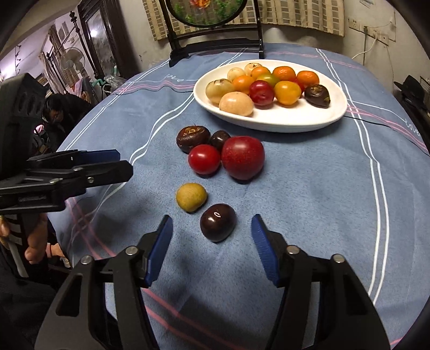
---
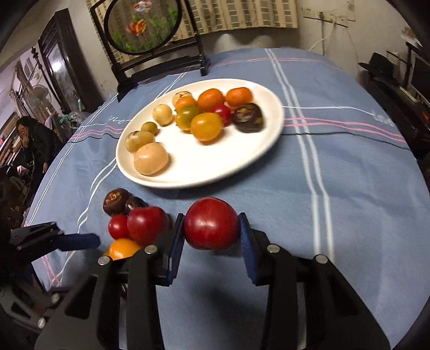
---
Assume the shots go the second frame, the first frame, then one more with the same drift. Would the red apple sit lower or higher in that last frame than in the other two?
higher
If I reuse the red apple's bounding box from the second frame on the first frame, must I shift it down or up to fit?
up
